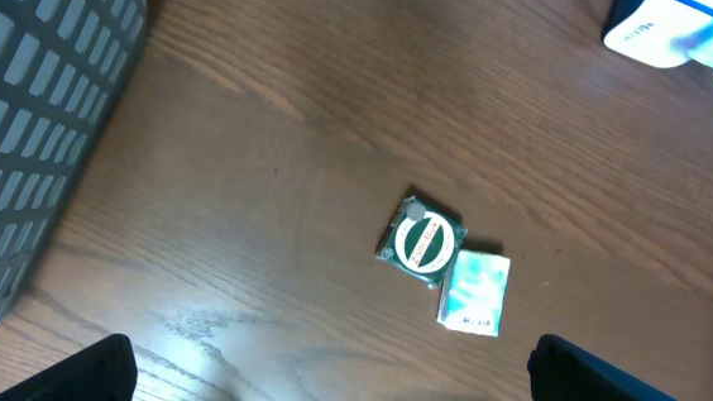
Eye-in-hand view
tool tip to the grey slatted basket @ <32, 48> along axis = 16 cm
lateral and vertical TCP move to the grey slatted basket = 15 cm to the left and 6 cm up
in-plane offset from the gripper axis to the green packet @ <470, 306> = 13 cm to the right and 17 cm down
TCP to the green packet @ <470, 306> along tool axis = 23 cm
